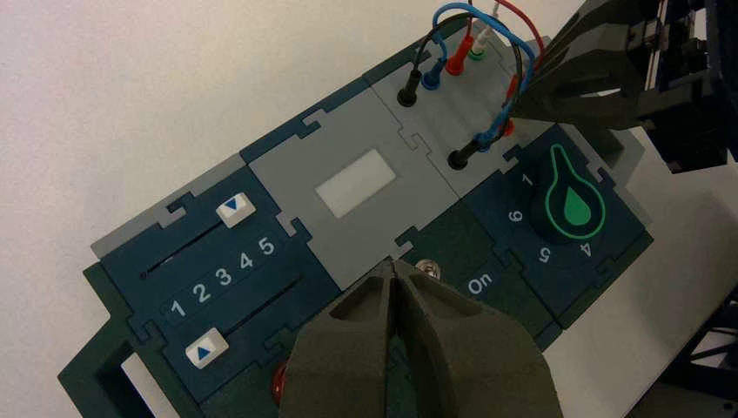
which nearer the point at <635, 380> vs the point at <616, 165>:
the point at <616, 165>
which nearer the point at <265, 344> vs the point at <652, 38>:
the point at <652, 38>
which nearer the point at <602, 221> vs the point at <101, 190>:
the point at <602, 221>
depth of the point at <472, 66>:
10.9in
range the point at <616, 165> to the point at <472, 66>:
5.1in
